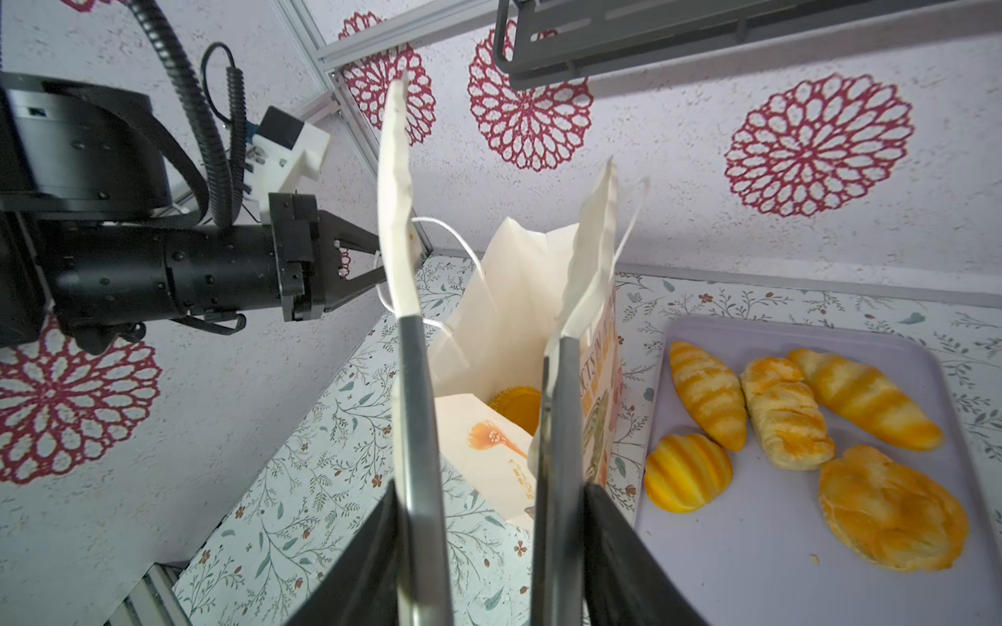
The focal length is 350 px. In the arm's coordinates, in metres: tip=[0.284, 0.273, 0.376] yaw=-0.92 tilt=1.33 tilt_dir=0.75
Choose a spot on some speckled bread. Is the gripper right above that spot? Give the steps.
Speckled bread: pixel (788, 420)
Where the gripper would land: (493, 504)
Offset right in the image ≈ 0.200 m
Offset up in the image ≈ 0.152 m
Image right, in the arm's axes = (cos(yaw), sin(yaw)) = (cos(-0.92), sin(-0.92)) = (0.606, -0.796)
Image up, in the arm's axes = (-sin(yaw), cos(yaw)) = (0.796, 0.606)
Move = offset right · image right + offset up · image up = 0.200 · (0.606, -0.796) + 0.152 · (0.796, 0.606) = (0.242, -0.067) m
Goal = tip + move = (0.284, 0.273) + (0.242, -0.067) = (0.526, 0.206) m
Length of the move = √(0.242² + (-0.067)²) = 0.251 m
Lined up (within 0.02 m)? 0.251 ≥ 0.02, so no
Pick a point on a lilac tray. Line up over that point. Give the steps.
Lilac tray: pixel (736, 551)
Where the gripper would land: (493, 504)
Offset right in the image ≈ 0.114 m
Offset up in the image ≈ 0.066 m (measured in the arm's xy plane; from this camera angle, the point appears below the landing spot)
Image right, in the arm's axes = (cos(yaw), sin(yaw)) = (cos(-0.92), sin(-0.92)) = (0.606, -0.796)
Image up, in the arm's axes = (-sin(yaw), cos(yaw)) = (0.796, 0.606)
Move = offset right · image right + offset up · image up = 0.114 · (0.606, -0.796) + 0.066 · (0.796, 0.606) = (0.122, -0.051) m
Goal = tip + move = (0.284, 0.273) + (0.122, -0.051) = (0.406, 0.222) m
Length of the move = √(0.122² + (-0.051)²) = 0.132 m
Lined up to begin with (within 0.02 m)? 0.132 ≥ 0.02, so no
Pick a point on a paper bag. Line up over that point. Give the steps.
Paper bag: pixel (548, 272)
Where the gripper would land: (493, 504)
Offset right in the image ≈ 0.009 m
Offset up in the image ≈ 0.257 m
Image right, in the arm's axes = (cos(yaw), sin(yaw)) = (cos(-0.92), sin(-0.92)) = (0.606, -0.796)
Image up, in the arm's axes = (-sin(yaw), cos(yaw)) = (0.796, 0.606)
Move = offset right · image right + offset up · image up = 0.009 · (0.606, -0.796) + 0.257 · (0.796, 0.606) = (0.210, 0.149) m
Goal = tip + move = (0.284, 0.273) + (0.210, 0.149) = (0.494, 0.422) m
Length of the move = √(0.210² + 0.149²) = 0.257 m
Lined up to begin with (within 0.02 m)? 0.257 ≥ 0.02, so no
